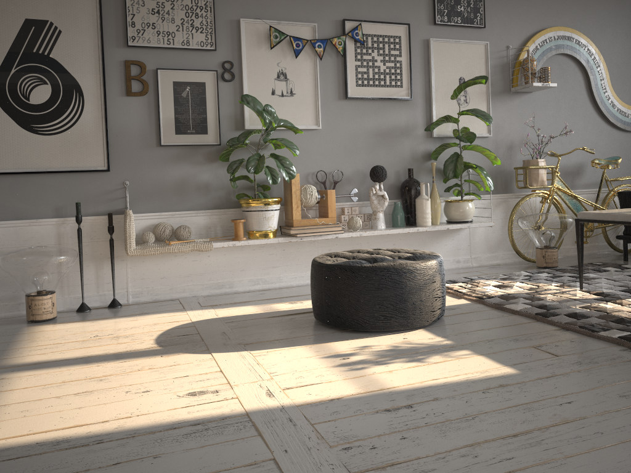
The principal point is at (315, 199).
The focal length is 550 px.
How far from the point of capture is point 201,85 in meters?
3.80

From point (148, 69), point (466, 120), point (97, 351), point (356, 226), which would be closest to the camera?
point (97, 351)

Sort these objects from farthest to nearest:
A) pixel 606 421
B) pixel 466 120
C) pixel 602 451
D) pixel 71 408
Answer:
pixel 466 120
pixel 71 408
pixel 606 421
pixel 602 451

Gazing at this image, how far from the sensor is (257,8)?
396 centimetres

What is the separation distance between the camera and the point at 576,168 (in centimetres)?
501

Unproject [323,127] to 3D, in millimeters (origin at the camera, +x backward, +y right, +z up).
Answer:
(-4144, 59, 544)

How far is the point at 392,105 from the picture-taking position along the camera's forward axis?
171 inches

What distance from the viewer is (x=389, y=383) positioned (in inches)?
79.1

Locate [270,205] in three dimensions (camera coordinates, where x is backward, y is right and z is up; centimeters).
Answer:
(-367, -30, -4)

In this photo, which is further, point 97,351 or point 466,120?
point 466,120

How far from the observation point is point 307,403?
186 cm

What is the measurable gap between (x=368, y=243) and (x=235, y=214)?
1.08 metres

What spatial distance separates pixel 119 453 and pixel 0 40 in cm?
286

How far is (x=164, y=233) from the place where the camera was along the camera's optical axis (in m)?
3.61

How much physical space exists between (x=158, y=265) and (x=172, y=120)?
1.00m

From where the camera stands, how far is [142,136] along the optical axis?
3693mm

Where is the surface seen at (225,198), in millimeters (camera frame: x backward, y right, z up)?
(-3893, -640, 5)

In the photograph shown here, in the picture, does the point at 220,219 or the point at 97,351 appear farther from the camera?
the point at 220,219

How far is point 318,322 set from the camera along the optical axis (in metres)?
2.95

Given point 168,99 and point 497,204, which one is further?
point 497,204

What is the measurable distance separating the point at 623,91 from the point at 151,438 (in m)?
5.24

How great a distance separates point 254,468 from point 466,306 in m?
2.01

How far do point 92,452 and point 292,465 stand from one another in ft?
1.94
